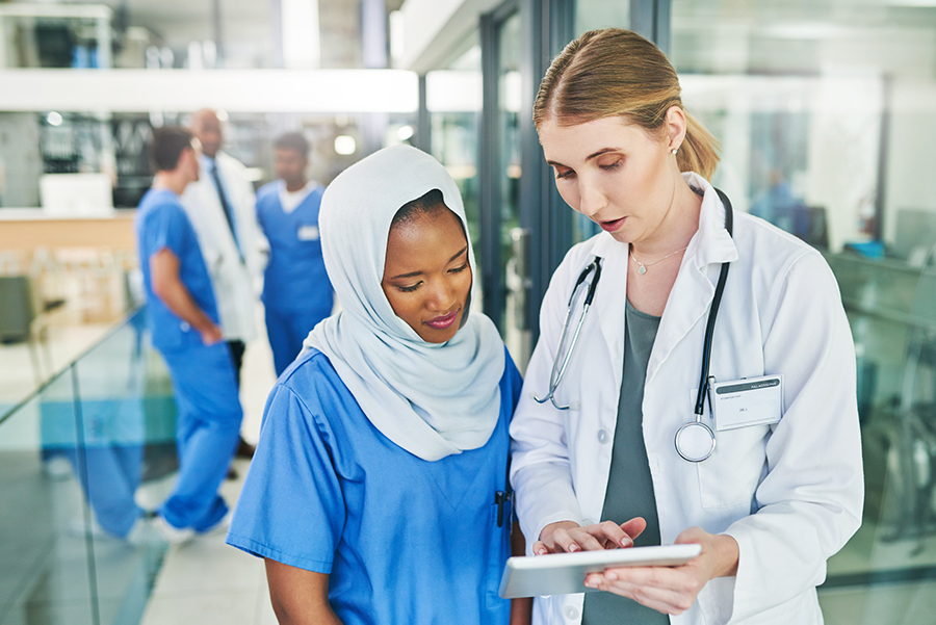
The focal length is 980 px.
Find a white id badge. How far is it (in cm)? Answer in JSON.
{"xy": [748, 401], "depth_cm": 113.0}
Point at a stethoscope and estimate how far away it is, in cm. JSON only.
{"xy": [692, 431], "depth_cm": 116.4}
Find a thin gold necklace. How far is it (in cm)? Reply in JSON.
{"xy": [654, 262], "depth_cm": 129.7}
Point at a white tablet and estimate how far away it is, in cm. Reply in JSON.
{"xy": [581, 566], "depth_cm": 97.2}
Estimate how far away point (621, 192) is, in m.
1.176
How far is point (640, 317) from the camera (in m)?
1.278
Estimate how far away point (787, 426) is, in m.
1.111
